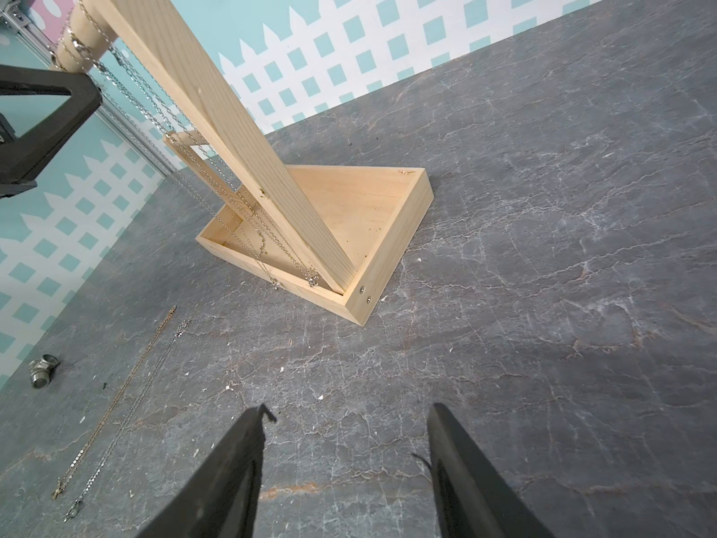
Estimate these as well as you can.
Question: Do you know how far the fingertips are from the jewelry display stand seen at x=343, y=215 (metres)?
Answer: 0.295

